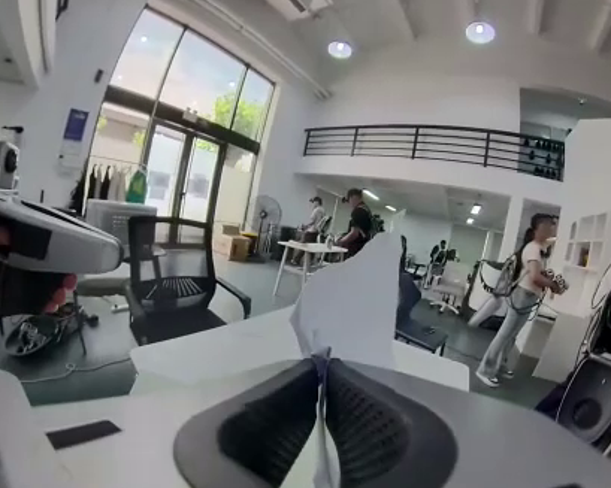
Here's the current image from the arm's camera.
[request] Length of the straight line joining pixel (309, 42) and pixel (180, 157)?
a) 4.80m
b) 2.45m
c) 18.35m
d) 9.38m
[reply] a
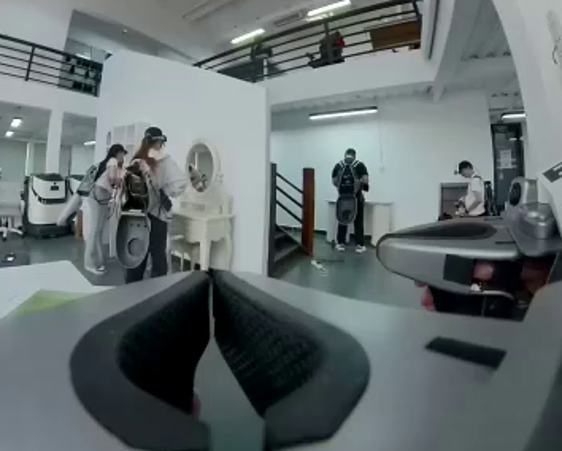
[request] Length of the straight line joining pixel (273, 213) and pixel (392, 70)?
a) 1.93m
b) 1.18m
c) 3.17m
[reply] c
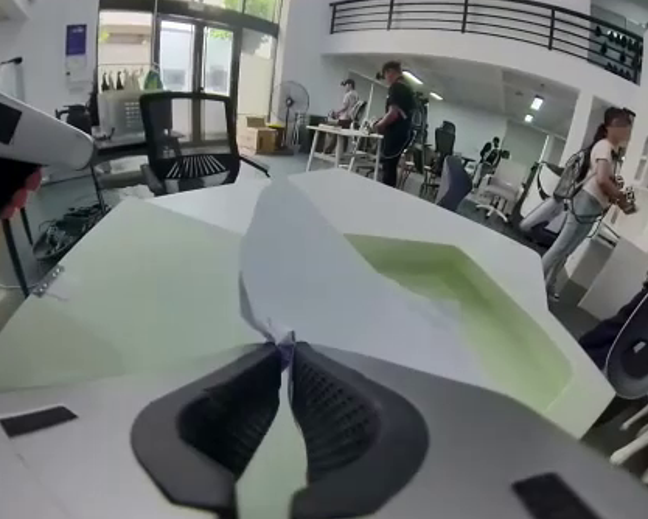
[request] Length of the straight line joining pixel (111, 59) and pixel (344, 75)?
a) 19.63m
b) 5.50m
c) 10.39m
[reply] b
